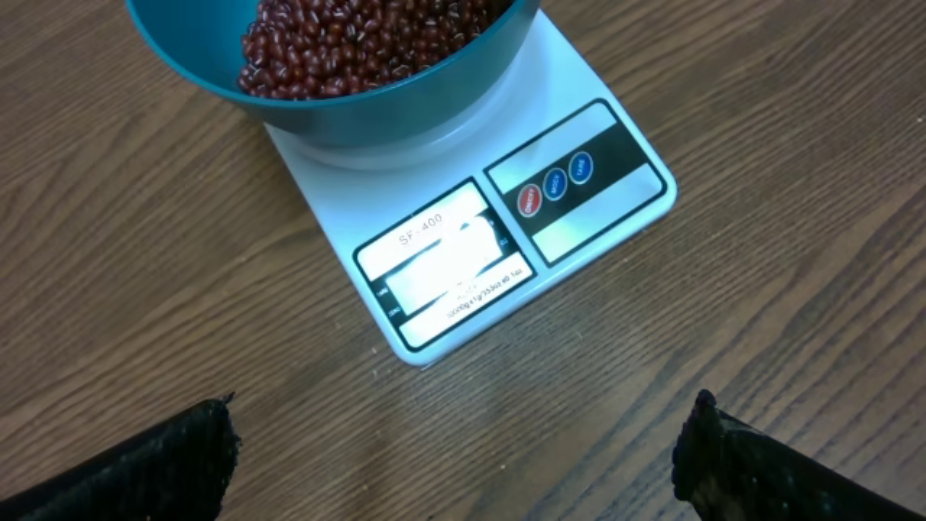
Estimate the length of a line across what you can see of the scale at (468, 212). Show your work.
Actual size ≈ 15.1 cm
Opposite edges: (336, 252), (608, 89)
Apparent size = √((608 - 336)² + (252 - 89)²) = 317 px
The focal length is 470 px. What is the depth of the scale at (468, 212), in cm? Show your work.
Distance = focal length · actual size / apparent size = 470 · 15.1 / 317 = 22.4 cm
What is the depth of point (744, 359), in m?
0.21
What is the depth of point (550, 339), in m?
0.22
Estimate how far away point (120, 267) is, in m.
0.25
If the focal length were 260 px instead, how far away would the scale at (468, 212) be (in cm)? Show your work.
Distance = focal length · actual size / apparent size = 260 · 15.1 / 317 = 12.4 cm
